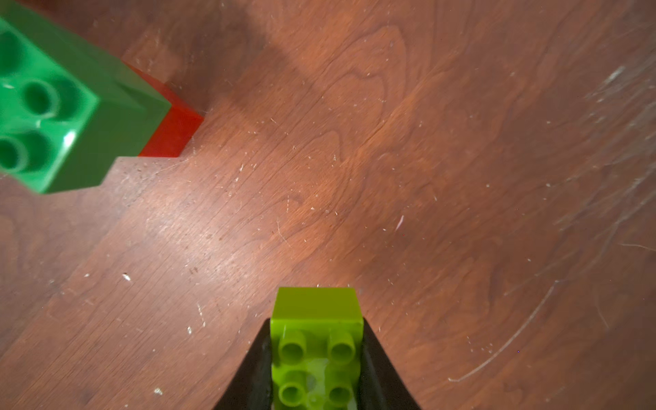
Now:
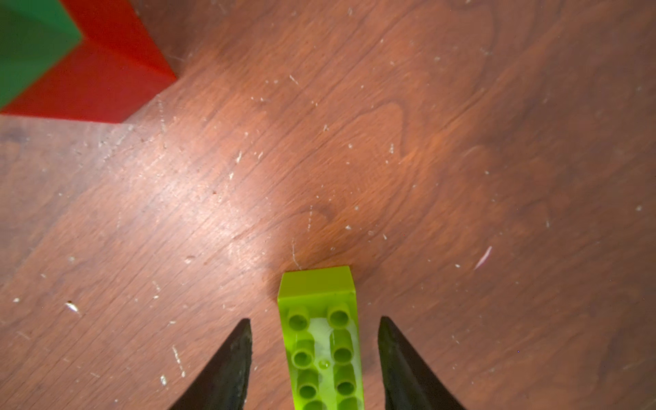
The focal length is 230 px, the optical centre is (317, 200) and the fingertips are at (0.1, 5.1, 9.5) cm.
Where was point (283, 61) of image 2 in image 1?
[266, 110]
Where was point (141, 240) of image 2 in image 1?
[177, 226]
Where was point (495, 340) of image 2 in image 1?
[417, 280]
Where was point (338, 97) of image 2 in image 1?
[300, 129]
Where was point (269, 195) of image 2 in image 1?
[261, 190]
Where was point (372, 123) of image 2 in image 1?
[321, 143]
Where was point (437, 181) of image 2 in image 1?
[364, 176]
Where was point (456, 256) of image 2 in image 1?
[383, 223]
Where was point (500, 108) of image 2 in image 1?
[395, 130]
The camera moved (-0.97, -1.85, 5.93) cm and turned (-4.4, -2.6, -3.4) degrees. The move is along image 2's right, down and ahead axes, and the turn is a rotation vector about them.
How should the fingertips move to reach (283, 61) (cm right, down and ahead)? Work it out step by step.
In image 1: (266, 110)
Lens distortion: small
With the camera's turn undone = (266, 110) rotated by (4.4, 2.6, 3.4) degrees = (281, 87)
Disparity in y = 87 − 61 = 26 px
Pixels from centre = 87 − 200 = -113 px
Depth = (focal length × move down − pixels from centre × move ahead) ÷ disparity = (230 × (-1.85) − (-113) × 5.93) ÷ 26 = (-425.5 − (-670.09)) ÷ 26 = 244.59 ÷ 26 = 9.4 cm
Right of the camera ≈ -1.4 cm
Down from the camera ≈ -5.3 cm
From the fingertips = (right, down, depth) − fingertips = (-1.4, -5.3, 9.4) − (0.1, 5.1, 9.5) = (-1.5, -10.4, -0.1) cm
Would closing now pinch that exact spot? no
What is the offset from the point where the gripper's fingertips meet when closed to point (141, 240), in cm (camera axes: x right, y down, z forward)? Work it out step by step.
In image 1: (177, 226)
Lens distortion: small
With the camera's turn undone = (177, 226) rotated by (4.4, 2.6, 3.4) degrees = (191, 200)
Disparity in x = 191 − 141 = 50 px
Pixels from centre = 191 − 317 = -126 px
Depth = (focal length × move right − pixels from centre × move ahead) ÷ disparity = (230 × (-0.97) − (-126) × 5.93) ÷ 50 = (-223.1 − (-747.18)) ÷ 50 = 524.08 ÷ 50 = 10.5 cm
Right of the camera = (x − centre x) × depth ÷ focal length = (141 − 317) × 10.5 ÷ 230 = -8.0 cm
Down from the camera = (y − centre y) × depth ÷ focal length = (240 − 200) × 10.5 ÷ 230 = 1.8 cm
From the fingertips = (right, down, depth) − fingertips = (-8.0, 1.8, 10.5) − (0.1, 5.1, 9.5) = (-8.1, -3.3, 1.0) cm
Would closing now pinch that exact spot? no
